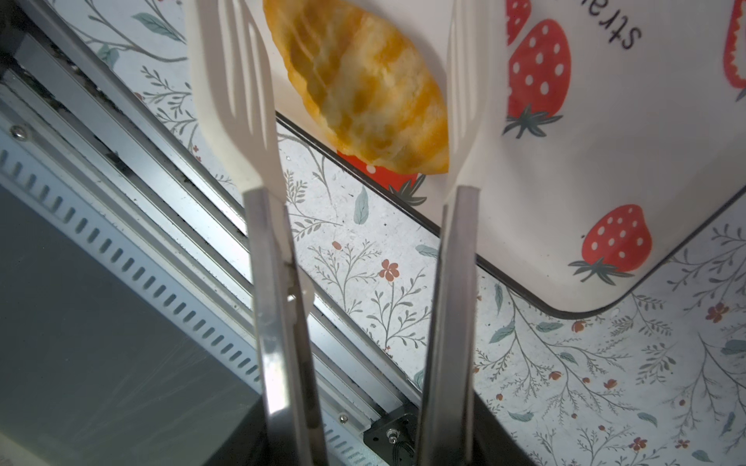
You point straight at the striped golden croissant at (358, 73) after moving 0.4 centimetres to the left and 9.3 centimetres up.
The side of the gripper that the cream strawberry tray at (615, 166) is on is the right.
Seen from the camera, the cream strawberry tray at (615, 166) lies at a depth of 18.7 centimetres.
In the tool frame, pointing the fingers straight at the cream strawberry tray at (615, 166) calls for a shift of 17.9 centimetres to the right and 4.0 centimetres up.
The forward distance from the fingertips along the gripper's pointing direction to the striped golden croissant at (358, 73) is 8.4 centimetres.
